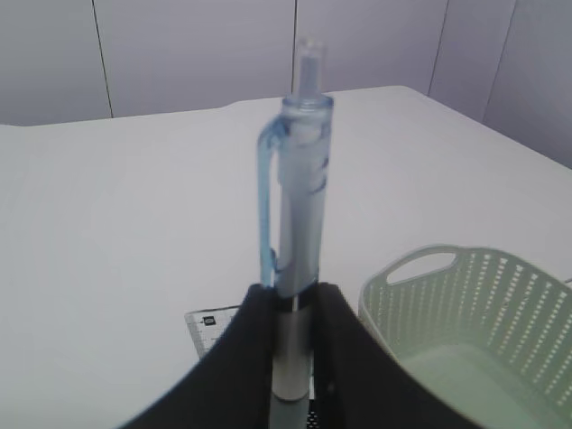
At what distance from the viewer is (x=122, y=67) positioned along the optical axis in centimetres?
85.2

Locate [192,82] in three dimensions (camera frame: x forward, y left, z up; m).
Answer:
(0.915, 0.194, 0.273)

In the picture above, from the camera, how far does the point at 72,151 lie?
0.635 m

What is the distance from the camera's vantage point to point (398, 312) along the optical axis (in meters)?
0.345

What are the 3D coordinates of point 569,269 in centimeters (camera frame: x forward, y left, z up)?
(47.7, -30.0, -5.8)

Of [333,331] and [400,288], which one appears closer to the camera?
[333,331]

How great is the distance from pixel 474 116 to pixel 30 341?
3.150 ft

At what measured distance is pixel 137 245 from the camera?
469mm

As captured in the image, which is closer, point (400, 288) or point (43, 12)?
point (400, 288)

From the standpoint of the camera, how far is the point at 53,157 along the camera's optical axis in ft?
2.022

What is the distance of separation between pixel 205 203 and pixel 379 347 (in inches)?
18.45

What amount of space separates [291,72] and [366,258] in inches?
24.65

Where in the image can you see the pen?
(299, 179)

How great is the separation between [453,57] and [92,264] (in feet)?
3.023

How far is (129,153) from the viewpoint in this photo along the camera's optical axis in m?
0.641

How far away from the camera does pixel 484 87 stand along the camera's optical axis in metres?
0.965

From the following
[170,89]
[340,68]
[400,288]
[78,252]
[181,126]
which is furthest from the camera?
[340,68]

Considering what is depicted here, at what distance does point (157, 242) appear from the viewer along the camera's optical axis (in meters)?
0.474

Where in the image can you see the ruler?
[211, 326]
